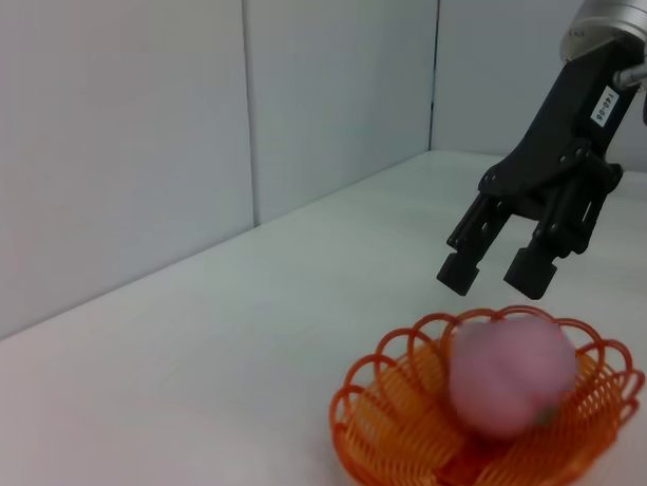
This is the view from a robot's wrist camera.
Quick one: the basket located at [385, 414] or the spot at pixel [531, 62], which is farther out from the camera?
spot at pixel [531, 62]
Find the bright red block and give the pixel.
Not in the image.
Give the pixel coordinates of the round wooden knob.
No round wooden knob visible.
